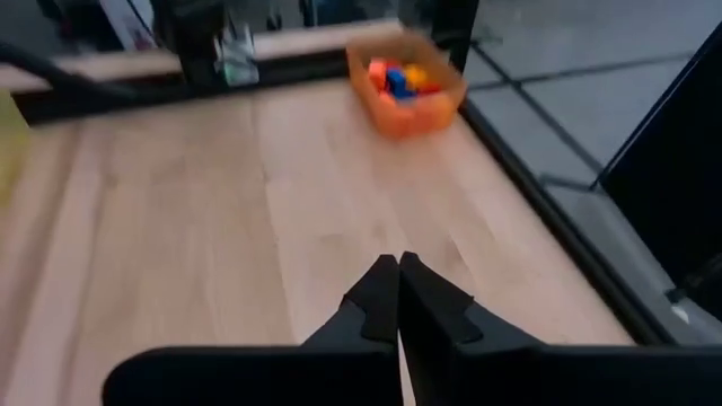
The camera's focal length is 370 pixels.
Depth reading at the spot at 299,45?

653 millimetres

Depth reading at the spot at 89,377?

307 millimetres

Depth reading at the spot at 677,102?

1220 millimetres

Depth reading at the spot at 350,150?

498 millimetres

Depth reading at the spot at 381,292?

78 millimetres

